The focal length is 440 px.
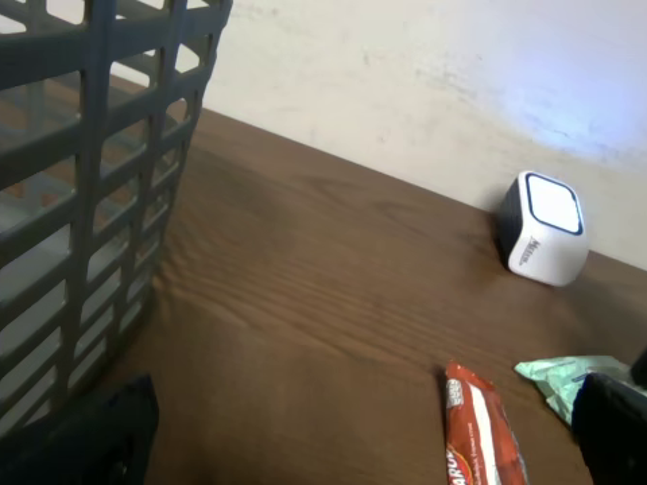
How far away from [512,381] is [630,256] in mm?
408

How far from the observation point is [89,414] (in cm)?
8.2

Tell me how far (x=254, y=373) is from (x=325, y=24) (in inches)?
16.39

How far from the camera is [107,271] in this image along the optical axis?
0.584ft

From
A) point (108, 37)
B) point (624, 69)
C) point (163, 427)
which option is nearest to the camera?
point (108, 37)

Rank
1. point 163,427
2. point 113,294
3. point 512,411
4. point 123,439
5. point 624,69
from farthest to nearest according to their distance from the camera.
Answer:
point 624,69
point 512,411
point 163,427
point 113,294
point 123,439

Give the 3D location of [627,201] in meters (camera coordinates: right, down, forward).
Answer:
(0.422, -0.057, 0.568)

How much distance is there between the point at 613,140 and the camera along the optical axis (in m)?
0.530

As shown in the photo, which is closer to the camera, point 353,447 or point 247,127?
point 353,447

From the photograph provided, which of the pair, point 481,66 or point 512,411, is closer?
point 512,411

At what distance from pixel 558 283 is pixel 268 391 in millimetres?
373

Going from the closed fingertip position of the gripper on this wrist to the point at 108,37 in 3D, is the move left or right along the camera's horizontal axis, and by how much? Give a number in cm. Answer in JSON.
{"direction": "left", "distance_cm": 6.0}

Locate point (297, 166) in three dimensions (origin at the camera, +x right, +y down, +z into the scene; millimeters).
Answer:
(-31, -93, 540)

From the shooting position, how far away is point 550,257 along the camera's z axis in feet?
1.537

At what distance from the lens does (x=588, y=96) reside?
0.508 m

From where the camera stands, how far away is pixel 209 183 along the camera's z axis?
17.76 inches

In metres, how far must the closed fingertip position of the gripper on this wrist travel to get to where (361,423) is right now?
0.203

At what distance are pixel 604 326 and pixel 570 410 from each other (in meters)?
0.181

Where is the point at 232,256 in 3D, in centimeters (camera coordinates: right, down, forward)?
(-7.5, 1.2, 37.4)

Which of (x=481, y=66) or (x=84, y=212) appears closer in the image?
(x=84, y=212)

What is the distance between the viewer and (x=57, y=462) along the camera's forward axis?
74 millimetres

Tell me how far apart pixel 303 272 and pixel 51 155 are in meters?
0.279

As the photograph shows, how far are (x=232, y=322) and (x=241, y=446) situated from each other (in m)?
0.092

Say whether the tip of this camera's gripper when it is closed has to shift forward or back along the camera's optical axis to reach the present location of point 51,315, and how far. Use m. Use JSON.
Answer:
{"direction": "forward", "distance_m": 0.058}

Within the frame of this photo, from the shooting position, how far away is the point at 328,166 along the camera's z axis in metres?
0.567

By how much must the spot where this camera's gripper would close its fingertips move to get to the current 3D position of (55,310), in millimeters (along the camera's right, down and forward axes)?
(-98, -11, 62)

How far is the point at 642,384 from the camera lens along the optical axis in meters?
0.315
